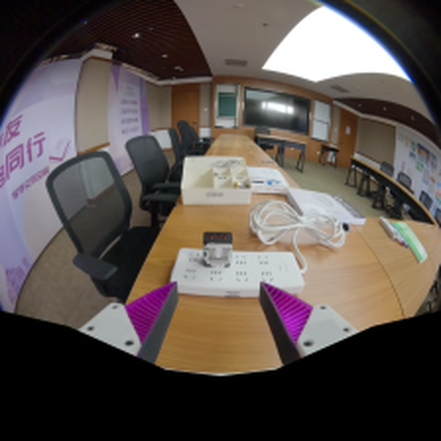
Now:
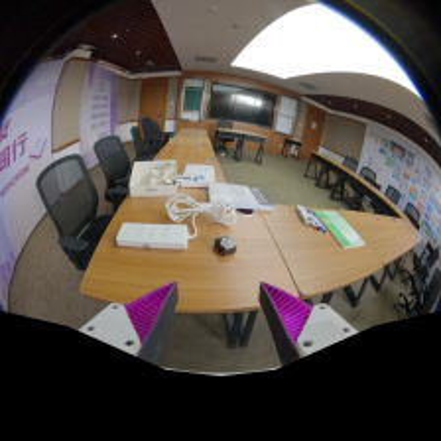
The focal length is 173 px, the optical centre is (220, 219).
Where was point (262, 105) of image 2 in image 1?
[296, 110]
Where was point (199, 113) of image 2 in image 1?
[235, 119]
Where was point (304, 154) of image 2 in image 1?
[341, 161]
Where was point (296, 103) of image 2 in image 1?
[329, 107]
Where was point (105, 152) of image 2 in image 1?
[139, 153]
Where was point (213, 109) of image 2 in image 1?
[248, 115]
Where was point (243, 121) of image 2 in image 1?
[278, 127]
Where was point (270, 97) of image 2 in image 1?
[303, 102]
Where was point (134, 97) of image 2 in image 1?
[165, 104]
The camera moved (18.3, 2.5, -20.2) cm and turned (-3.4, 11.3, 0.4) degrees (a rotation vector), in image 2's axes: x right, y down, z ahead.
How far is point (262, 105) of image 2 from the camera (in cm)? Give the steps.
Same point in image 1: (296, 110)
Lens distortion: too large to triangulate
Depth by eye ≈ 480.8 cm
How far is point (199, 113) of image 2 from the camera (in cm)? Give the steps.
Same point in image 1: (235, 119)
Lens distortion: too large to triangulate
Depth by eye ≈ 480.7 cm
